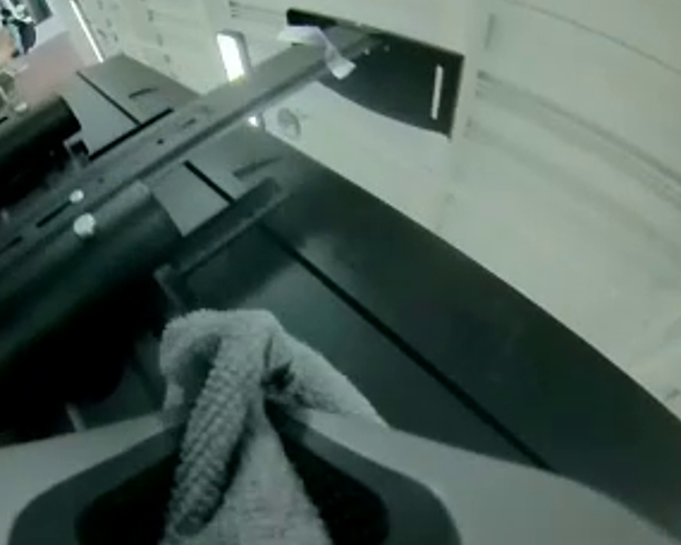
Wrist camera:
Q: the camera and point (474, 89) less than 80in apart? Answer yes or no.
A: yes
Q: Is point (314, 290) more than 5in from where the picture was taken? Answer yes or no.
A: yes
Q: Which has the larger depth value, point (70, 264) or point (244, 299)?
A: point (244, 299)
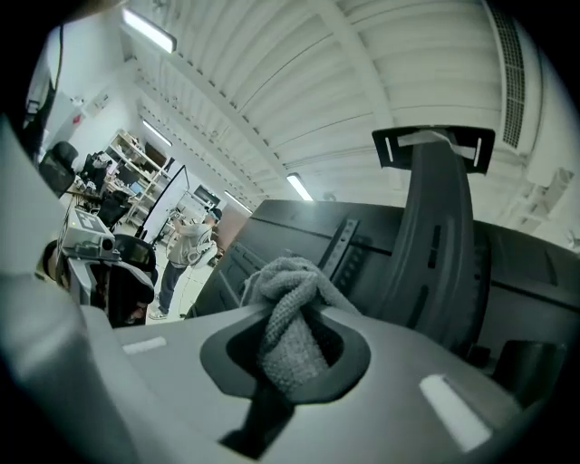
Q: the camera and point (389, 160) less than 4in apart? Answer yes or no.
A: no
Q: Is point (181, 156) more than 300in from where the picture was taken? Answer yes or no.
A: no
Q: Which has the larger depth value, point (333, 218) or point (201, 117)?
A: point (201, 117)
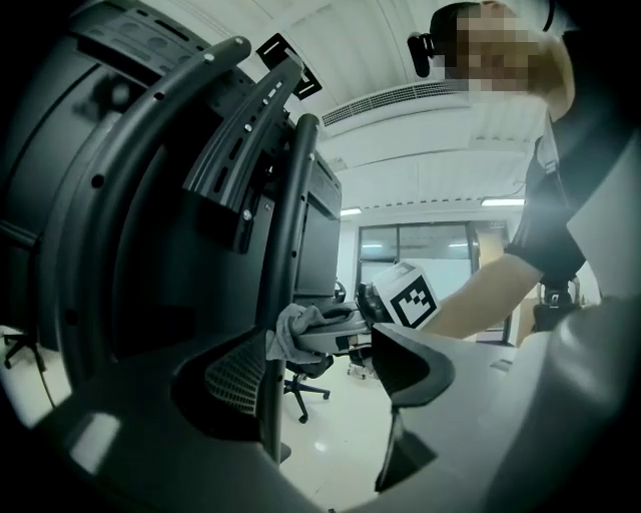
Q: the camera and point (421, 248) less than 190in apart? Answer yes or no.
A: yes
Q: Is point (179, 266) more than 14in from where the picture was taken? Answer yes or no.
A: no
Q: Which has the larger depth value, point (403, 335) or point (254, 285)?
A: point (254, 285)
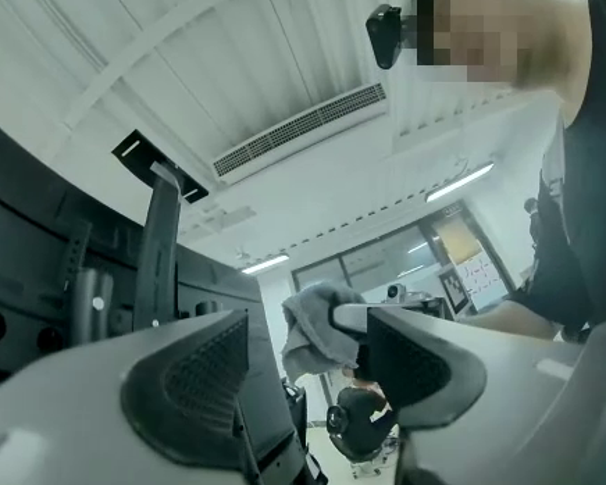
Q: the camera and point (117, 263) less than 20in apart? Answer yes or no.
A: yes
Q: Is point (494, 296) more than 82in from where the picture was taken? Answer yes or no.
A: yes
Q: Which has the larger depth value, point (502, 159) or point (200, 309)?
A: point (502, 159)
